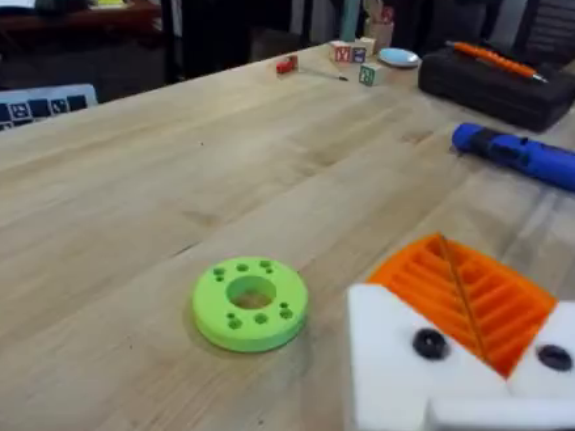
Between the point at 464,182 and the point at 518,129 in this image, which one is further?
the point at 518,129

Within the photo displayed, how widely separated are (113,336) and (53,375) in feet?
0.147

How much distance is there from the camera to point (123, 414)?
305mm

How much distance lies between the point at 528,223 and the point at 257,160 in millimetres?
322

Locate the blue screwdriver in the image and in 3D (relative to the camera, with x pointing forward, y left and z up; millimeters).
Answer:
[536,159], at (580, -314, 71)

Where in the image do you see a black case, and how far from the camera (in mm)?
(500, 85), 729 mm

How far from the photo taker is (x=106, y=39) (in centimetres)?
362.1

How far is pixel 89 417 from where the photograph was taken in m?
0.302

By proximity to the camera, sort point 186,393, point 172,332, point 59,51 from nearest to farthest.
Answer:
point 186,393
point 172,332
point 59,51

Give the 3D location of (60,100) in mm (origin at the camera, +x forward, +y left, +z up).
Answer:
(1503, 677, 345)

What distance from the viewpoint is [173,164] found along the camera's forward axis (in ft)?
1.842

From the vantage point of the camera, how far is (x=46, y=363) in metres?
0.333

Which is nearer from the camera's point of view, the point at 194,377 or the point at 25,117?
the point at 194,377

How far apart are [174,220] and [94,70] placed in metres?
2.990

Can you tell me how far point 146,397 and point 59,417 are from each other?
0.050m

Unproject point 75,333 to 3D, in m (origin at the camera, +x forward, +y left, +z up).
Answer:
(0.355, 0.152, -0.085)

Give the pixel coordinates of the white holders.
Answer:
[383, 368]

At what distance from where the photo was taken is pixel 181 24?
284.1 centimetres

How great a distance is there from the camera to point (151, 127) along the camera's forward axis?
2.084 ft

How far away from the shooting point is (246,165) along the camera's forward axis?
57.1cm
